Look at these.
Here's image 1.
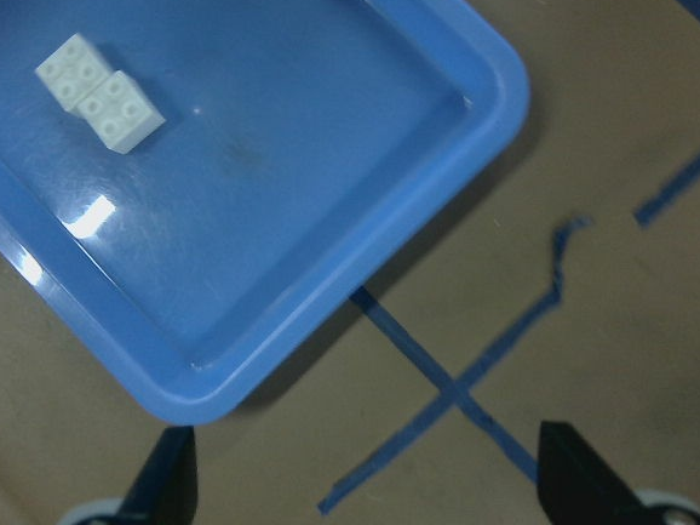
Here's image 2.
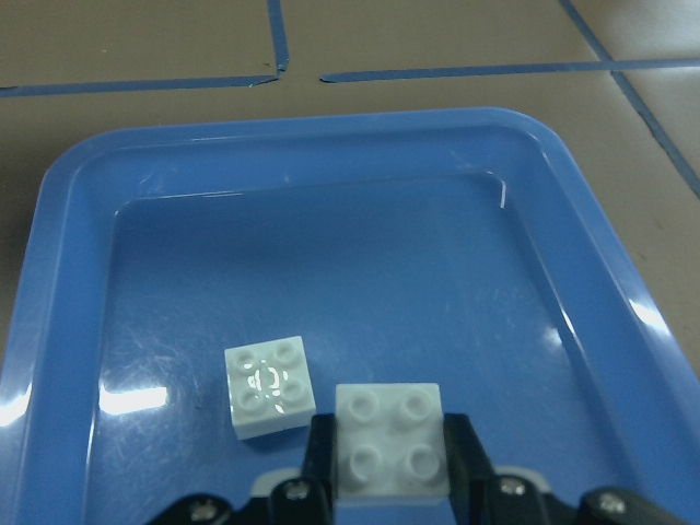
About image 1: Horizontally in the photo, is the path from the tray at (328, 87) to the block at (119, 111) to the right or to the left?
Left.

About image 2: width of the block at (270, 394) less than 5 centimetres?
Yes.

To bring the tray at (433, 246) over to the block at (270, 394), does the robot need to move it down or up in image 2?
Down.

